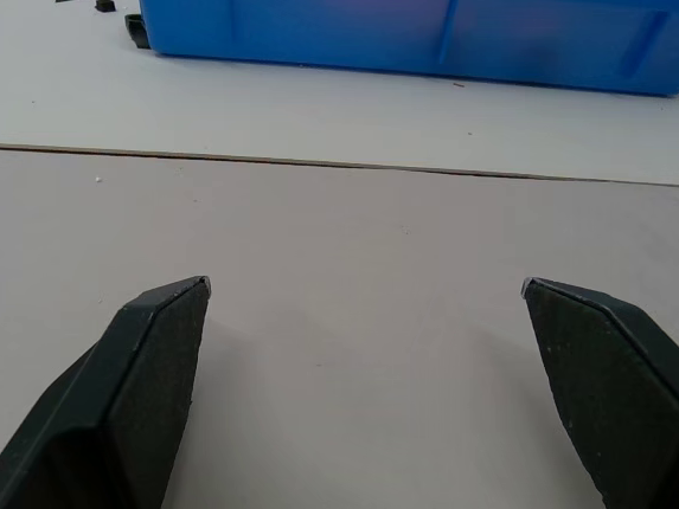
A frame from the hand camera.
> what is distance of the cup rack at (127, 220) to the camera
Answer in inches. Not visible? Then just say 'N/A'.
N/A
> The spot at pixel (264, 167): less than 10 in from camera? (Y/N)
Y
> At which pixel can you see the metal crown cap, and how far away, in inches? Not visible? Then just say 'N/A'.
N/A
> How far off is the blue bin at (422, 37) from whoever took this picture? Answer in inches. Not visible? Then just say 'N/A'.
10.0 in
